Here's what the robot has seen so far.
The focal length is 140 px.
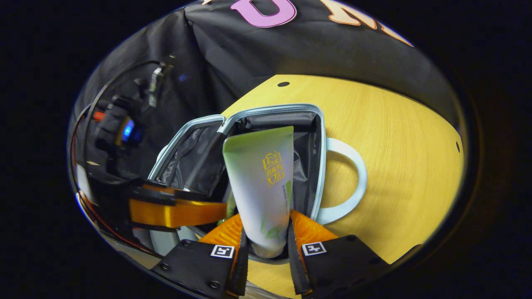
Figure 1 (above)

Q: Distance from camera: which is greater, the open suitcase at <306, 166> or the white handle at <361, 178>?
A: The open suitcase is more distant.
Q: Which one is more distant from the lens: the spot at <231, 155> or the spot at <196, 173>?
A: That would be the spot at <196, 173>.
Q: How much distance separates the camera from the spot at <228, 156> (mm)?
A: Roughly 64 millimeters from the viewpoint.
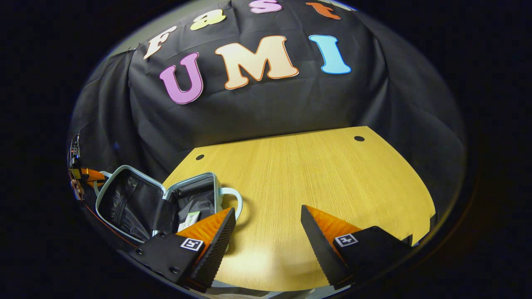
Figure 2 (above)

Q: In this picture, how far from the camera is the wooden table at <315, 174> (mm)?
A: The camera is 440 millimeters from the wooden table at <315, 174>.
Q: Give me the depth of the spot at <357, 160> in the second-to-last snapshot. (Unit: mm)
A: That's 189 millimeters.
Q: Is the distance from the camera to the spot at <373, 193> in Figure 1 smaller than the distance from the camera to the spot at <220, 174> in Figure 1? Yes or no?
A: Yes.
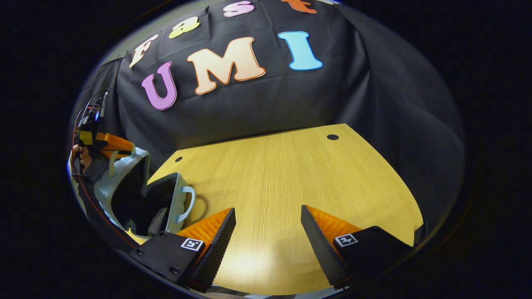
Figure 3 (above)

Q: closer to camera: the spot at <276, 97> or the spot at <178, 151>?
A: The spot at <276, 97> is nearer the lens.
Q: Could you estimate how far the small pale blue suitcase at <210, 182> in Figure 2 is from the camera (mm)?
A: Approximately 422 millimeters.
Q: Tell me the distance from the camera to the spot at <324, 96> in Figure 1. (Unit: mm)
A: 402 millimeters.
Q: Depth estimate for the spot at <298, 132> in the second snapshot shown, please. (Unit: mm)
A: Looks like 734 millimeters.
